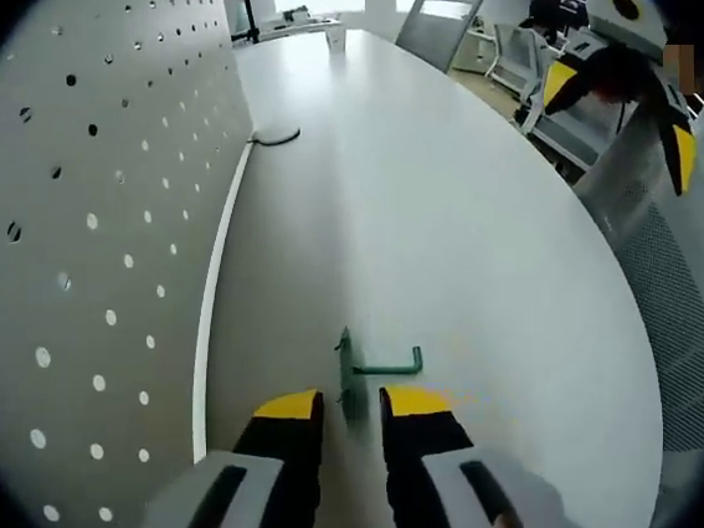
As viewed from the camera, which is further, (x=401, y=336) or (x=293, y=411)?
(x=401, y=336)

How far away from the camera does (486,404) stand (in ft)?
0.371

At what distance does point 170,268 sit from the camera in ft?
0.372

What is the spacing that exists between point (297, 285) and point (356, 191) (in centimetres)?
9.3

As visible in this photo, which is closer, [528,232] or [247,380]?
[247,380]

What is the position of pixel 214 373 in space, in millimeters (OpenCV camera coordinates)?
(-80, 63, 128)

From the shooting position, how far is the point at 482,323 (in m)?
0.140

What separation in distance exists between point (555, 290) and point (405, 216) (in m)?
0.128

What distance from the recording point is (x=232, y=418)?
11.4cm

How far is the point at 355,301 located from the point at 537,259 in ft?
0.463

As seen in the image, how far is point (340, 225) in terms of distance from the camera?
186mm

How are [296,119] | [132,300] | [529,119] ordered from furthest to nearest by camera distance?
1. [529,119]
2. [296,119]
3. [132,300]

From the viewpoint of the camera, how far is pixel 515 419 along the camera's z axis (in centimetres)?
10.5

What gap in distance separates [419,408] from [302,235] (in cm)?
13.6

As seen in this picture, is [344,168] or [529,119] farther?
[529,119]

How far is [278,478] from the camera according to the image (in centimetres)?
5.5

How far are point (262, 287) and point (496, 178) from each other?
0.226 m

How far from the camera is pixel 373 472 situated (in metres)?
0.098

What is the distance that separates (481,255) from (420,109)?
245 mm

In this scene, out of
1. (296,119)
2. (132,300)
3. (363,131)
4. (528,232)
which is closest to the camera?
(132,300)

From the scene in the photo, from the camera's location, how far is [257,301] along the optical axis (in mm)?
154

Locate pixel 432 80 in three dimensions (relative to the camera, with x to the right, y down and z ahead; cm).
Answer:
(15.7, -35.7, 40.2)

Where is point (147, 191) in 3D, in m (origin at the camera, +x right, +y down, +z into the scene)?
(-0.098, -0.035, 0.094)
